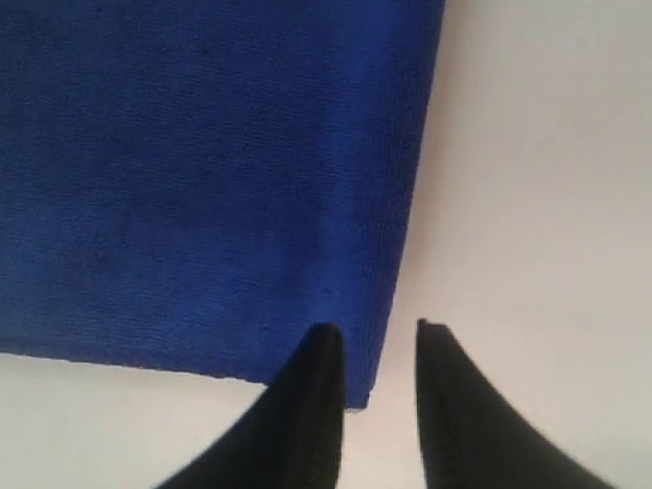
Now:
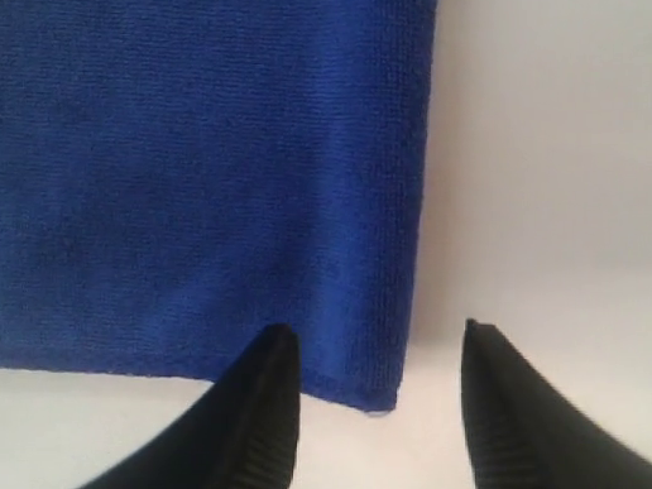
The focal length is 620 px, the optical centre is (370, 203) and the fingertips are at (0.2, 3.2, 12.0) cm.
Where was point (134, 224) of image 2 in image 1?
[161, 242]
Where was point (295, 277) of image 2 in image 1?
[294, 296]
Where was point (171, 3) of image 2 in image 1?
[214, 65]
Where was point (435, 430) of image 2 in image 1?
[397, 426]
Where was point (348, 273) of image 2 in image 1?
[340, 297]
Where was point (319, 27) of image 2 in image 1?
[335, 99]
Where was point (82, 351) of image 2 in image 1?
[102, 346]
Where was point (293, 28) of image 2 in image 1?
[314, 97]
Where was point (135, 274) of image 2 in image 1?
[157, 284]
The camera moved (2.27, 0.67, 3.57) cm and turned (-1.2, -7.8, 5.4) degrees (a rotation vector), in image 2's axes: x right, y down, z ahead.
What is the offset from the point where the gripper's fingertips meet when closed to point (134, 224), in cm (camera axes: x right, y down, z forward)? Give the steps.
Match in image 1: (161, 242)
Lens distortion: small
With the camera's turn undone = (161, 242) rotated by (1.2, 7.8, -5.4) degrees = (255, 243)
Parallax in x = 255 − 134 = 121 px
Pixels from centre = 255 − 370 = -115 px
Depth = (focal length × move right − pixels from centre × move ahead) / parallax = (620 × 2.27 − (-115) × 3.57) / 121 = (1407.4 − (-410.55)) / 121 = 1817.95 / 121 = 15.0 cm
Right of the camera = (x − centre x) × depth / focal length = (134 − 370) × 15.0 / 620 = -5.7 cm
Down from the camera = (y − centre y) × depth / focal length = (224 − 203) × 15.0 / 620 = 0.5 cm
Offset = (right, down, depth) − fingertips = (-5.7, 0.5, 15.0) − (0.2, 3.2, 12.0) = (-5.9, -2.7, 3.0) cm
If I closed now, would that point be between the fingertips? no
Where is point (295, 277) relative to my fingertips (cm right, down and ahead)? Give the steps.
Match in image 1: (294, 296)
Lens distortion: small
With the camera's turn undone = (294, 296) rotated by (1.2, 7.8, -5.4) degrees = (387, 285)
Parallax in x = 387 − 295 = 92 px
Pixels from centre = 387 − 370 = 17 px
Depth = (focal length × move right − pixels from centre × move ahead) / parallax = (620 × 2.27 − 17 × 3.57) / 92 = (1407.4 − 60.69) / 92 = 1346.71 / 92 = 14.6 cm
Right of the camera = (x − centre x) × depth / focal length = (295 − 370) × 14.6 / 620 = -1.8 cm
Down from the camera = (y − centre y) × depth / focal length = (277 − 203) × 14.6 / 620 = 1.7 cm
Offset = (right, down, depth) − fingertips = (-1.8, 1.7, 14.6) − (0.2, 3.2, 12.0) = (-2.0, -1.5, 2.6) cm
If I closed now, would that point be between the fingertips? no
